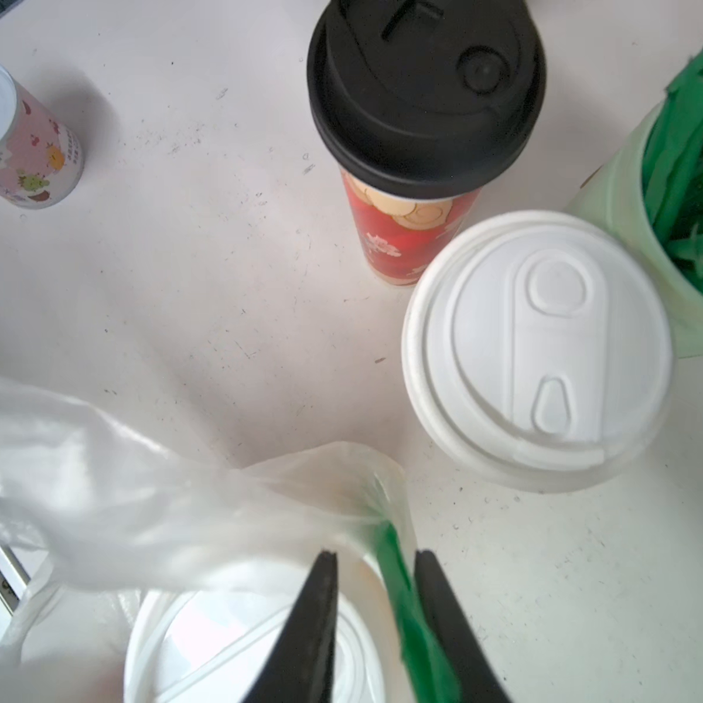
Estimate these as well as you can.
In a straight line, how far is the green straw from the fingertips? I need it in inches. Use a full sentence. The distance from the fingertips to the green straw is 0.4 inches.
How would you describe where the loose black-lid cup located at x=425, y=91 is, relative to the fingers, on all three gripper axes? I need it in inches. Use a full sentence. The move that takes the tool tip to the loose black-lid cup located at x=425, y=91, in its own frame, is 0.6 inches to the right, 3.9 inches up and 3.6 inches forward.
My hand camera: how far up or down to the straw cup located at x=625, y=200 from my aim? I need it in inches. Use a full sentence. Looking through the wrist camera, the vertical separation between the gripper's forward line and the straw cup located at x=625, y=200 is 2.6 inches up.
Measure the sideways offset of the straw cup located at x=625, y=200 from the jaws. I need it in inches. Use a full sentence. The lateral move that lines the hand up with the straw cup located at x=625, y=200 is 3.9 inches to the right.
